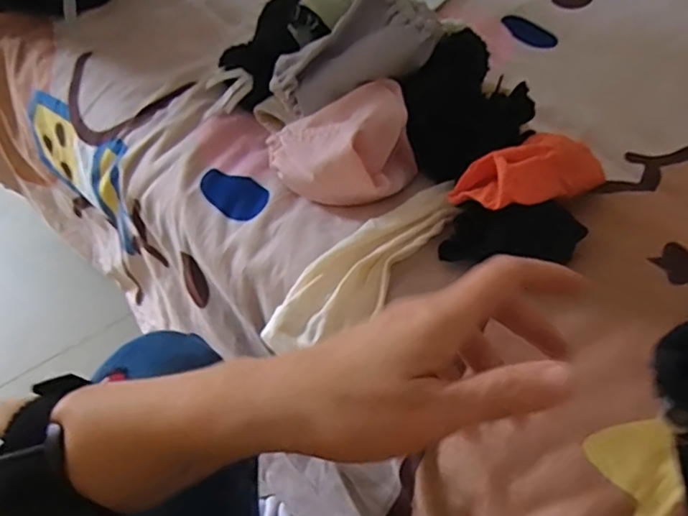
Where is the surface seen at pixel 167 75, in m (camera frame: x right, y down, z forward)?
(-0.169, -0.175, 0.555)

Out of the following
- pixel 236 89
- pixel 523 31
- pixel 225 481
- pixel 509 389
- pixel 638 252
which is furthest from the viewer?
pixel 523 31

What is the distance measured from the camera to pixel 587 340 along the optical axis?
0.363 meters

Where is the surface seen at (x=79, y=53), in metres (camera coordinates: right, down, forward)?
(-0.272, -0.210, 0.593)

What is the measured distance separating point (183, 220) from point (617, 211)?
33.8 cm

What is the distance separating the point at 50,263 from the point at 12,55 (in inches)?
26.97

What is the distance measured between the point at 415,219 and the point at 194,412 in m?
0.231

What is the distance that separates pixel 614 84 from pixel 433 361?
45.4 centimetres

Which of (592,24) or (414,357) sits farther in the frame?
(592,24)

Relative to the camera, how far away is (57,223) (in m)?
0.733

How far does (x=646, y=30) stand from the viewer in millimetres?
630

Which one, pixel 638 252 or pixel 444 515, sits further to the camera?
pixel 638 252

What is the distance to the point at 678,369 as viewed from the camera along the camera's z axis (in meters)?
0.217

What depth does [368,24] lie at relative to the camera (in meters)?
0.447

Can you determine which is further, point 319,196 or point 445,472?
point 319,196

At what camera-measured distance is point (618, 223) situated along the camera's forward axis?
1.403 feet

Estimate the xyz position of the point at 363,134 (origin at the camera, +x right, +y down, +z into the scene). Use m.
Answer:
(0.014, -0.085, 0.397)

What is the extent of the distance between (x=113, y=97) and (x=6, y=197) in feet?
2.431

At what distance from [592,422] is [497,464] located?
0.060 m

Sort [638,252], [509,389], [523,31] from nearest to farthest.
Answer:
1. [509,389]
2. [638,252]
3. [523,31]

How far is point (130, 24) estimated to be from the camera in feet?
2.029

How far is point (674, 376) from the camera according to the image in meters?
0.217

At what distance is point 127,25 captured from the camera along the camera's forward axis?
2.024 ft
